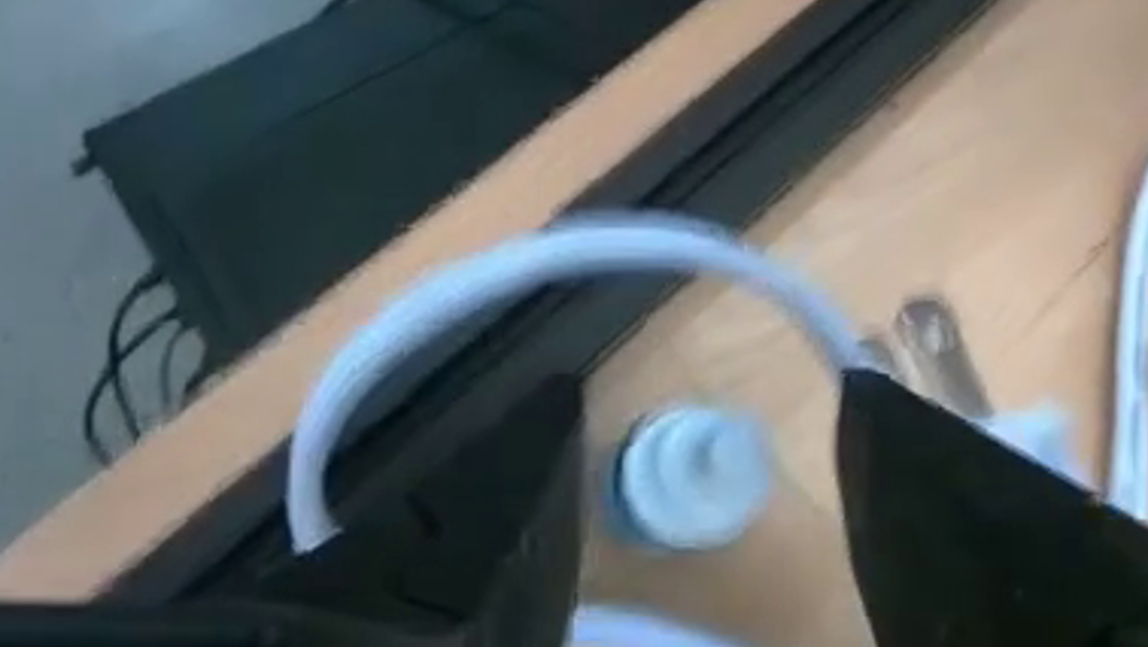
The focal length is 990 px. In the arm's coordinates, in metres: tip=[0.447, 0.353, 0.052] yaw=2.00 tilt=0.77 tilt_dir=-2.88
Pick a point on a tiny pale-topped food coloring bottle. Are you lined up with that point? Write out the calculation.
Tiny pale-topped food coloring bottle: at (690, 475)
Spot straight below the gripper: (627, 494)
Error right in the picture ≈ 0.010 m
Error up in the picture ≈ 0.003 m
Picture right, in the arm's axes = (cos(yaw), sin(yaw)) = (cos(2.00), sin(2.00)) = (-0.416, 0.909)
Picture up, in the arm's axes = (-sin(yaw), cos(yaw)) = (-0.909, -0.416)
Move = error right · picture right + error up · picture up = 0.010 · (-0.416, 0.909) + 0.003 · (-0.909, -0.416) = (-0.007, 0.008) m
New position = tip + move = (0.447, 0.353) + (-0.007, 0.008) = (0.440, 0.361) m
Length of the move = √((-0.007)² + 0.008²) = 0.011 m
Lined up (within 0.02 m)? 0.011 < 0.02, so yes
